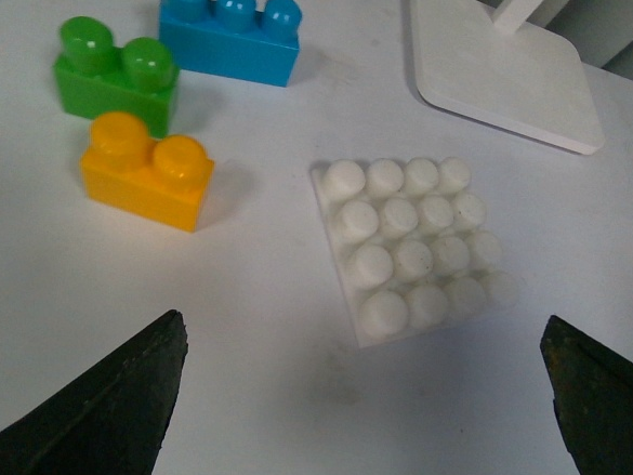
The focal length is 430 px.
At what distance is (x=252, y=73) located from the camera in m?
0.322

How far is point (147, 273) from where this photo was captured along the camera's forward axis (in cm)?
24.3

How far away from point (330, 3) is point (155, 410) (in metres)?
0.415

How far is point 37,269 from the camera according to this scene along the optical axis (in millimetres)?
224

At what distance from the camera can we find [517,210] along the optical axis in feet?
1.227

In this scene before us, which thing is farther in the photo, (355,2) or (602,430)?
(355,2)

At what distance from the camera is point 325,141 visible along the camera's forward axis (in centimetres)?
33.1

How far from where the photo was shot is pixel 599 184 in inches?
17.26

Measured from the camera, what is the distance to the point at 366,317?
0.862 feet

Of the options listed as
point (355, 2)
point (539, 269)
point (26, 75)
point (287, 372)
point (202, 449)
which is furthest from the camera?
point (355, 2)

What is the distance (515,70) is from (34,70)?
1.359 ft

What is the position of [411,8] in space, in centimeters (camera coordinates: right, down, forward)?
(9.4, -22.6, 42.9)

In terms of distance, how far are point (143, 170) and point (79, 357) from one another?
0.100 m

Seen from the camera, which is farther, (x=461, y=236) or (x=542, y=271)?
(x=542, y=271)

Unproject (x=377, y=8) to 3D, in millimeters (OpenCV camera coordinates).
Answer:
(60, -228, 433)

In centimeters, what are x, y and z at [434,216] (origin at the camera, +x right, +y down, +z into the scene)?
(8.3, -1.4, 30.3)

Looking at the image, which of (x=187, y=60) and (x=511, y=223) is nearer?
(x=187, y=60)

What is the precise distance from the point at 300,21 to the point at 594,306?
0.326 metres

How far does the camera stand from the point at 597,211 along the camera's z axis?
16.44 inches

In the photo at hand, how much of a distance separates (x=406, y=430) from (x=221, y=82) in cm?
26.9

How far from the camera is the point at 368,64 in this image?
389 mm

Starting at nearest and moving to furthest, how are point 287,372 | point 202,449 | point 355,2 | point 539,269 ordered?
point 202,449, point 287,372, point 539,269, point 355,2

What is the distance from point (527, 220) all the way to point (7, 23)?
16.27 inches
